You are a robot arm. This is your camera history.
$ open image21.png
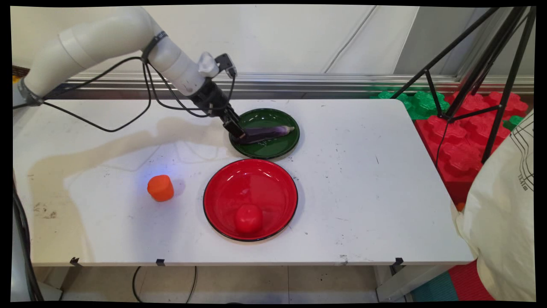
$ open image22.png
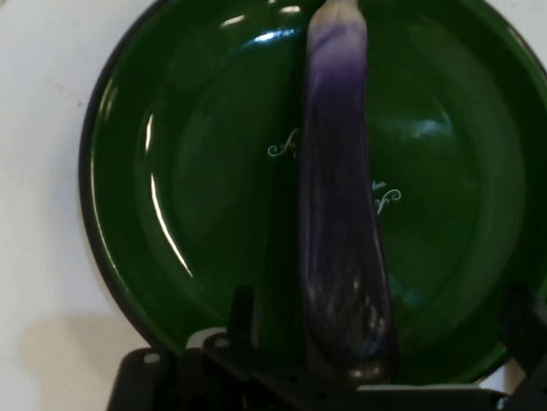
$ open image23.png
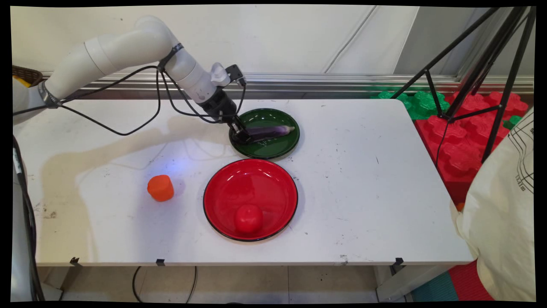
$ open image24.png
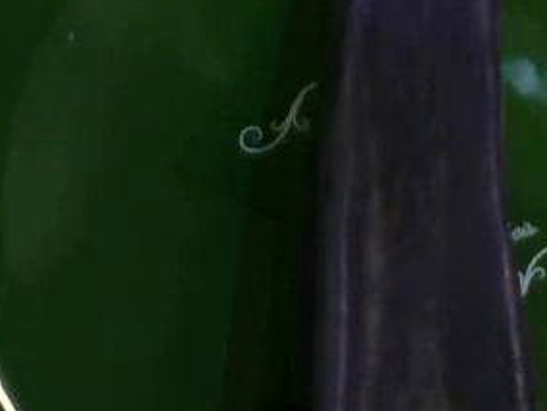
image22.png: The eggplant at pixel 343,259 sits 21.8cm from the camera.
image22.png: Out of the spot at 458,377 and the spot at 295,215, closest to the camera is the spot at 458,377.
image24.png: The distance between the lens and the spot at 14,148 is 22.3cm.
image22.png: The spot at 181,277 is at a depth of 25.3cm.
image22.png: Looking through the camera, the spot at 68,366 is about 24.8cm away.
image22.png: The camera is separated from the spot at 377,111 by 28.2cm.
